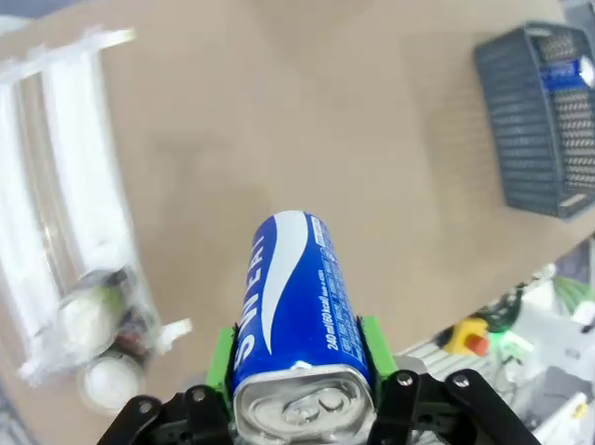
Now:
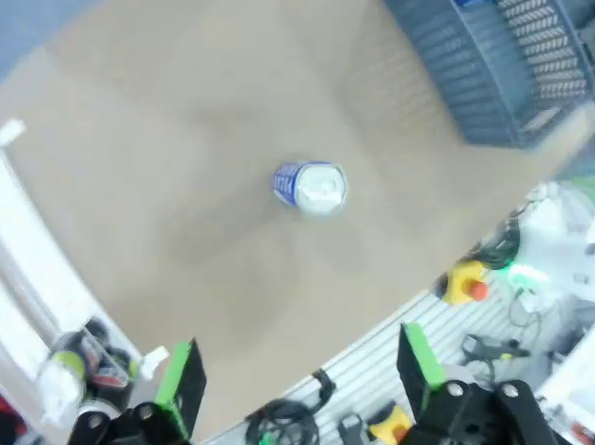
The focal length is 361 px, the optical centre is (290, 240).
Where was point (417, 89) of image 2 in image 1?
[483, 147]
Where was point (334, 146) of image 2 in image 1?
[409, 172]
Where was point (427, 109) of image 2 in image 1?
[486, 166]
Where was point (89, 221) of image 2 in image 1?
[164, 161]
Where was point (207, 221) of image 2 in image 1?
[283, 201]
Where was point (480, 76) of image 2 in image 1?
[545, 149]
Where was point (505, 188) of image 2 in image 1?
[527, 255]
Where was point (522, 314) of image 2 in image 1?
[504, 381]
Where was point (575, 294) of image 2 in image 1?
[562, 368]
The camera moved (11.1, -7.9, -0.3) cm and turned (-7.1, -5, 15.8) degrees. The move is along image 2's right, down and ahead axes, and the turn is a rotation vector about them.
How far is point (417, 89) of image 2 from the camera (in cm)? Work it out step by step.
Match in image 1: (483, 147)
Lens distortion: too large to triangulate
Depth ≈ 45.9 cm
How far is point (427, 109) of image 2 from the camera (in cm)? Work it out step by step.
Match in image 1: (486, 166)
Lens distortion: too large to triangulate
Depth ≈ 46.9 cm
